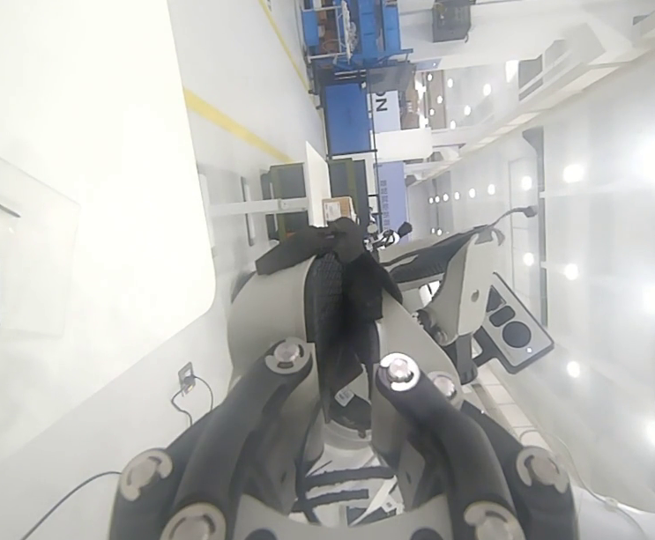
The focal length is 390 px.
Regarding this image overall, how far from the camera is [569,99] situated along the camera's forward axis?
5.27 meters

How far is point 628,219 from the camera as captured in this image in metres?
4.35

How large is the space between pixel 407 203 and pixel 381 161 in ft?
2.82

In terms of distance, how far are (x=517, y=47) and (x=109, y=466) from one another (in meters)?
6.22

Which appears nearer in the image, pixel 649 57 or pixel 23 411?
pixel 23 411

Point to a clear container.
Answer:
[49, 265]

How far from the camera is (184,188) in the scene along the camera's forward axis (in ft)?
1.78

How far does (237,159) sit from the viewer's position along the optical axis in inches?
105.00

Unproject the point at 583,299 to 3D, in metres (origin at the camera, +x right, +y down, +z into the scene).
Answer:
(3.439, 0.400, 5.002)

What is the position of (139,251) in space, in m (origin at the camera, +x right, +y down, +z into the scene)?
(-0.196, -0.020, 0.433)

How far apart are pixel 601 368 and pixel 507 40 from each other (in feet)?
14.62

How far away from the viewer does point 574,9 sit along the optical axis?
4.56 meters

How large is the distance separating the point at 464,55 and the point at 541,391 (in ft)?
16.39

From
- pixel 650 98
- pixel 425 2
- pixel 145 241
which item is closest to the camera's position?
pixel 145 241

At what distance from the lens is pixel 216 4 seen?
2.48 meters

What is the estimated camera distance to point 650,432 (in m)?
4.10

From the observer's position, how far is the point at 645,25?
401.7 cm

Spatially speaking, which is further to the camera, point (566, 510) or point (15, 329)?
point (15, 329)
